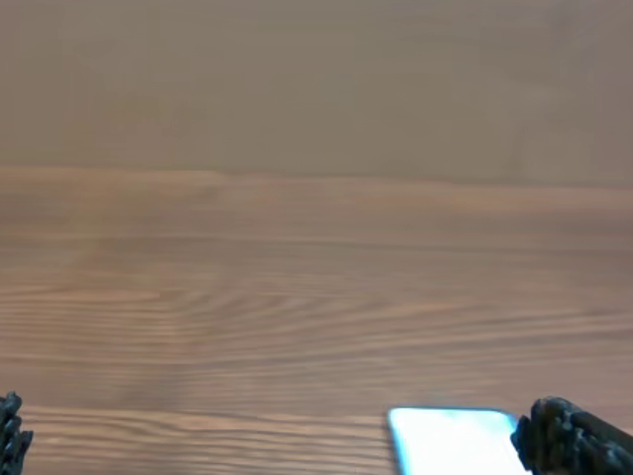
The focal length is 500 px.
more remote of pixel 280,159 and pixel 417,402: pixel 280,159
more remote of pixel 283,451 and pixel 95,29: pixel 95,29
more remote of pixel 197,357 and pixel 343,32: pixel 343,32
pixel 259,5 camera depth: 533 mm
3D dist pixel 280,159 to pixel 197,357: 336 mm
